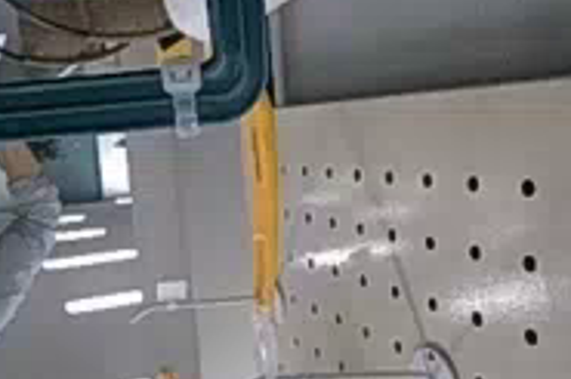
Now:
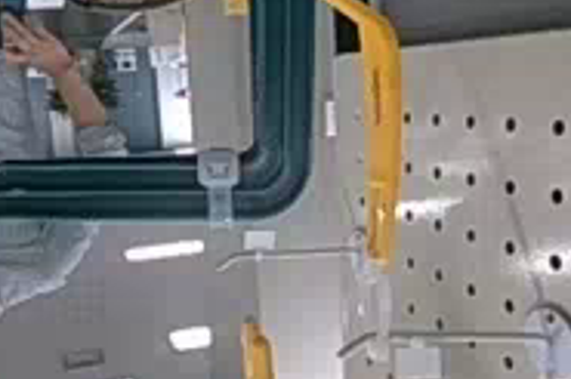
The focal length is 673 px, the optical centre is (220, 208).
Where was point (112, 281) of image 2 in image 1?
[51, 335]
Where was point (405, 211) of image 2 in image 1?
[307, 259]
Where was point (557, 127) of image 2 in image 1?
[425, 180]
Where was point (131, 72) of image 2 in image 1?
hidden
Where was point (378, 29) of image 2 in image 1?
hidden
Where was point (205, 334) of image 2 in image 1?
out of view
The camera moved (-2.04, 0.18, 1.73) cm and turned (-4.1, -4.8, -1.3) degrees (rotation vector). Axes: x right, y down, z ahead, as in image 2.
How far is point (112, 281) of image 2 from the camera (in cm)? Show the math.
Same point in image 1: (51, 335)
Lens distortion: small
With the camera's turn undone = (51, 335) rotated by (4.1, 4.8, 1.3) degrees = (109, 281)
Parallax in x = 109 − 112 = -3 px, too small to triangulate
Depth by eye ≈ 349.4 cm
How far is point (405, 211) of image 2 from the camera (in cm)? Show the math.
Same point in image 1: (307, 259)
Lens distortion: small
With the camera's turn undone = (307, 259) rotated by (4.1, 4.8, 1.3) degrees = (364, 214)
Parallax in x = 364 − 405 = -41 px
Pixels from centre = 364 − 220 = 144 px
Depth = (focal length × move right − pixels from centre × move ahead) ÷ parallax = (673 × (-2.04) − 144 × 1.73) ÷ (-41) = (-1372.92 − 249.12) ÷ (-41) = -1622.04 ÷ (-41) = 39.6 cm
